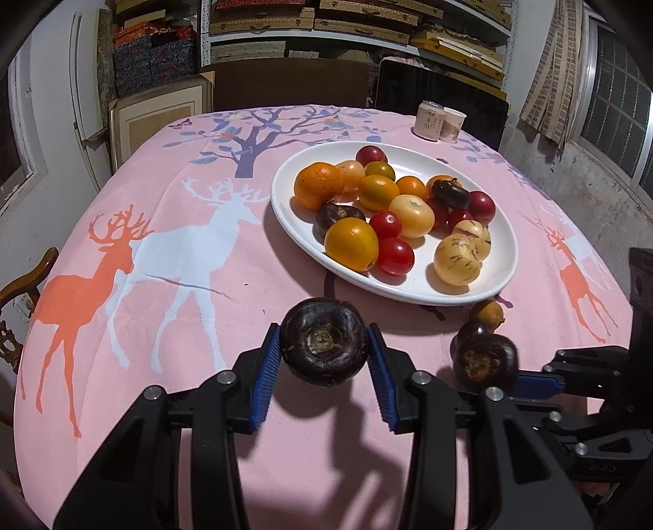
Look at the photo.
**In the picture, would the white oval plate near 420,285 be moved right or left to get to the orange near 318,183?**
left

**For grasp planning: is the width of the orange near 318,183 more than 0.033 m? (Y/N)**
Y

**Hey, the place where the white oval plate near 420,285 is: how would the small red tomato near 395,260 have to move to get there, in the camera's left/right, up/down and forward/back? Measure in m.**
right: 0.025, down: 0.020 and forward: 0.012

